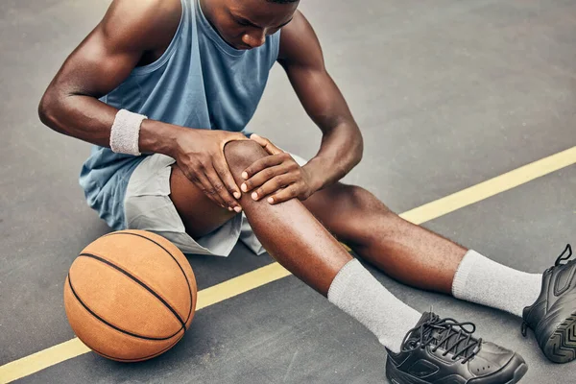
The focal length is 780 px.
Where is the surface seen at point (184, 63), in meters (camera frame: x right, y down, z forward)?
(-0.41, -0.51, 3.11)

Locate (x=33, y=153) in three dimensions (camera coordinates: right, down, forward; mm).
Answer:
(-1403, -214, 4297)

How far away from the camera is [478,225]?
3789 mm

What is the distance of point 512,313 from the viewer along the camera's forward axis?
309 centimetres

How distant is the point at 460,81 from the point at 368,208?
6.86 feet

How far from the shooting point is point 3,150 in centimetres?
431

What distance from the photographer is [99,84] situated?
2.97 metres

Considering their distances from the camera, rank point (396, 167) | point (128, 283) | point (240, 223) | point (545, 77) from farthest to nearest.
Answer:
point (545, 77), point (396, 167), point (240, 223), point (128, 283)

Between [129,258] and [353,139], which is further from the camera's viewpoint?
[353,139]

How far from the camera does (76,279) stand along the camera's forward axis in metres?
2.78

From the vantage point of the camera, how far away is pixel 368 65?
17.4 feet

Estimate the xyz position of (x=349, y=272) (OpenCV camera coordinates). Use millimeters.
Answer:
(214, 278, 2703)

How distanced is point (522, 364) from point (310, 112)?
1.48m

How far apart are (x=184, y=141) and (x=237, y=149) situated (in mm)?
228

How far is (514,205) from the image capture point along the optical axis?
3.92m

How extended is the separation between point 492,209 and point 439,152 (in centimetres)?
61

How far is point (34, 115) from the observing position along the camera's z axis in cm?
464

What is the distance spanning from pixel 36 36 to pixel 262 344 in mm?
3401

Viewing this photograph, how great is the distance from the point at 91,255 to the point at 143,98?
2.39 feet

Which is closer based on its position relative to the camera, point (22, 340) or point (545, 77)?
point (22, 340)

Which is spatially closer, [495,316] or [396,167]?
[495,316]

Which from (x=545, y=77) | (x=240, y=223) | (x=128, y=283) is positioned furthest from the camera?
(x=545, y=77)

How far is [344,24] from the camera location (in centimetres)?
586
